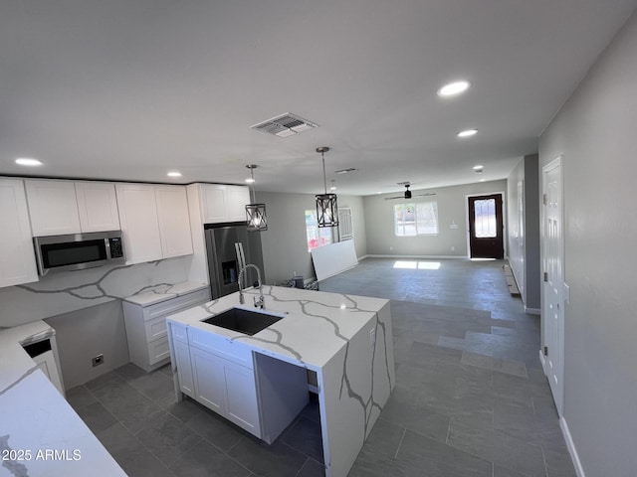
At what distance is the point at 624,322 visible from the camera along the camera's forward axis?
114cm

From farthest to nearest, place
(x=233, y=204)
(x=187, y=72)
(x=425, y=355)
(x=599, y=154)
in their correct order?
(x=233, y=204) > (x=425, y=355) > (x=599, y=154) > (x=187, y=72)

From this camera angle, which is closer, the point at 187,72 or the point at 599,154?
the point at 187,72

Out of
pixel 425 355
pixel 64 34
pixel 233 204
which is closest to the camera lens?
pixel 64 34

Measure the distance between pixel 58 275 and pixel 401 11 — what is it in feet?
13.4

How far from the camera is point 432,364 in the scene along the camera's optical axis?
9.98 ft

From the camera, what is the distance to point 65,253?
9.29 ft

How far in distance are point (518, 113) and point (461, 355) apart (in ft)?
8.55

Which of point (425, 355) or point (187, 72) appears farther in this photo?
point (425, 355)

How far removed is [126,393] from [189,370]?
3.55 feet

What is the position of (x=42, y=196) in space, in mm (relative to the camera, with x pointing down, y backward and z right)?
(-432, -2727, -2820)

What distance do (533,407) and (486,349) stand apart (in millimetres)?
984

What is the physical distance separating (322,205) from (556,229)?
1897 mm

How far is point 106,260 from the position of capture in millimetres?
3146

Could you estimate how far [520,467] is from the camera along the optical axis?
1.79 meters

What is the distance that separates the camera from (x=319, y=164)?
327cm

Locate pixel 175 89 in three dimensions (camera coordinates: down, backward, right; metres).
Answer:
(-0.71, -1.27, -0.68)

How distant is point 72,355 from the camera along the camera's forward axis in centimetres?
316

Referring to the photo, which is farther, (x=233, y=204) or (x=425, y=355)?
(x=233, y=204)

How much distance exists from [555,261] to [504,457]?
1.53 meters

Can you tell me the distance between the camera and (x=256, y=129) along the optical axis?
1873mm

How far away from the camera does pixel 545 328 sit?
2645 mm

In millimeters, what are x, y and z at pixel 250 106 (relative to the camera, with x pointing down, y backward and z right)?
(-749, -1518, -387)
